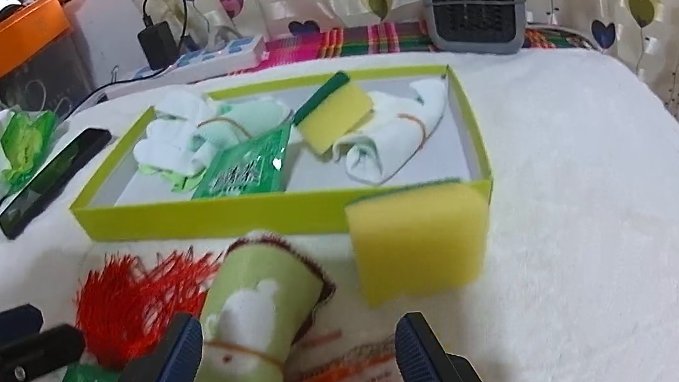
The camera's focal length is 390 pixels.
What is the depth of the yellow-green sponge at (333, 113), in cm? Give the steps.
Actual size ≈ 4.9 cm
Endpoints: (304, 143), (359, 88)
Size in pixels = sqrt((359 - 304)^2 + (143 - 88)^2) = 78 px
Depth = focal length * actual size / size in pixels = 390 * 4.9 / 78 = 24.5 cm
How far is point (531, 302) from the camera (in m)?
0.160
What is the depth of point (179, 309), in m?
0.208
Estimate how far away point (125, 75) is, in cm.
56.6
